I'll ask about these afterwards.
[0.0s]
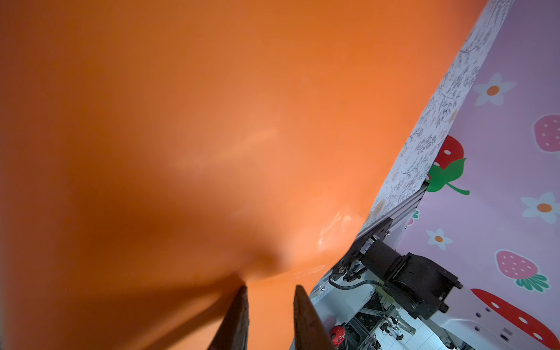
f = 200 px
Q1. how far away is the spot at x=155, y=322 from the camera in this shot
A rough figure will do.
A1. About 74mm

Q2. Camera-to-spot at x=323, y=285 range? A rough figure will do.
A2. About 390mm

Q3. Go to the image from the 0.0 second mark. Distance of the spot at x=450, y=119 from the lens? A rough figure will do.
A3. About 429mm

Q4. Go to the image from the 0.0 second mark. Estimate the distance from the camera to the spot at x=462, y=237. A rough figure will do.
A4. About 546mm

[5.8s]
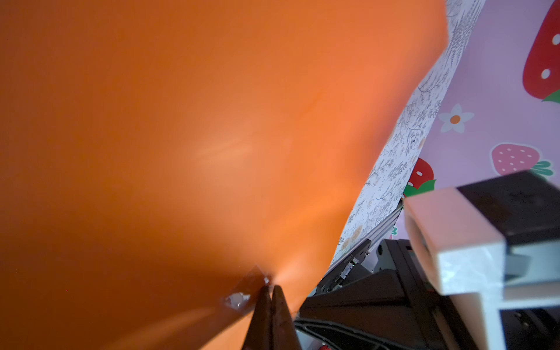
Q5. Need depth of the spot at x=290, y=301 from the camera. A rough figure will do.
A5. About 122mm

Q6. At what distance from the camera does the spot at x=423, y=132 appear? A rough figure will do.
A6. About 437mm

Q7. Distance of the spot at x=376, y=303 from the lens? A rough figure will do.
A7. About 127mm

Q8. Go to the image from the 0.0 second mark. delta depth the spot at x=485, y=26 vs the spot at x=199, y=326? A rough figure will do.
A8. About 225mm

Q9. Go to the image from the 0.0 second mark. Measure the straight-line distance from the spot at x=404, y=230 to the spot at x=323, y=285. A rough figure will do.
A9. About 452mm

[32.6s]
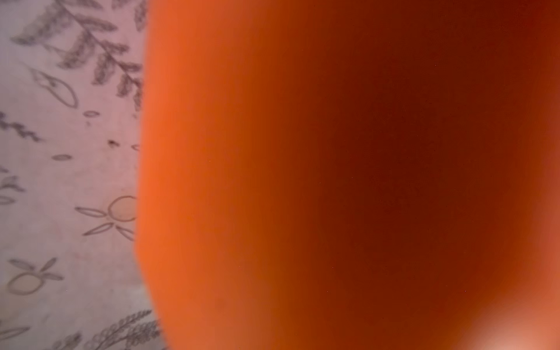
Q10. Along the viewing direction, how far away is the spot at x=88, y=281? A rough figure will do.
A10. About 60mm

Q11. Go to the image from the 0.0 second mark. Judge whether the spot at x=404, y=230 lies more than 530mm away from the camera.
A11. Yes

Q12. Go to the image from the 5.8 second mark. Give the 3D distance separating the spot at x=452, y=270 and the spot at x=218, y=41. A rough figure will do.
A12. About 104mm

